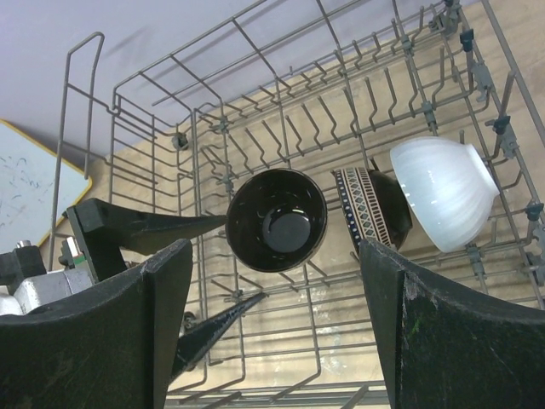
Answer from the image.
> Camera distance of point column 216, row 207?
563 millimeters.
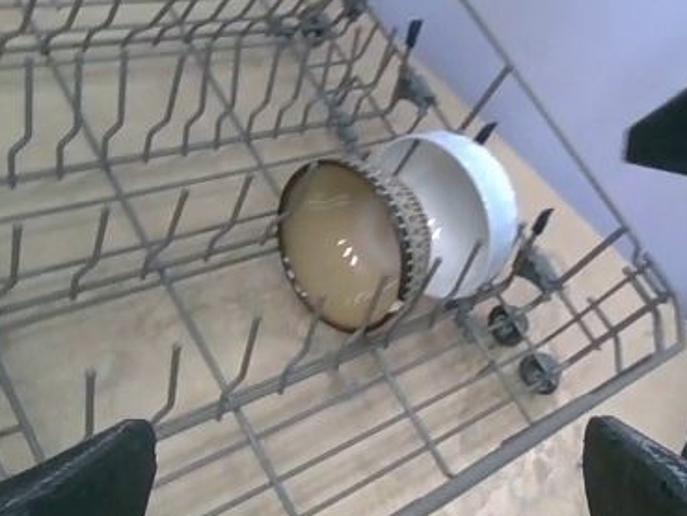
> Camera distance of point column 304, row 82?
671 millimeters.
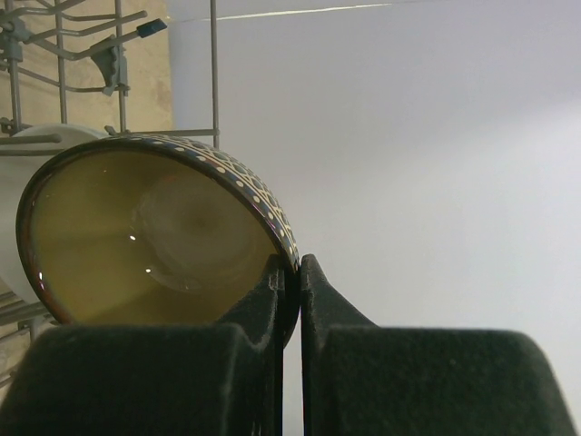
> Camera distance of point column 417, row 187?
612 millimeters.
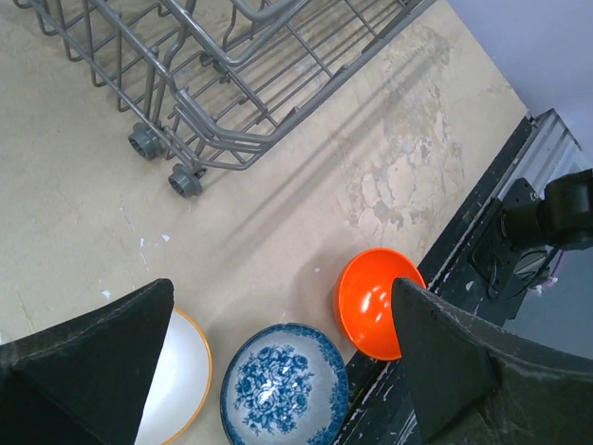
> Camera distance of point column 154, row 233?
356 millimeters.
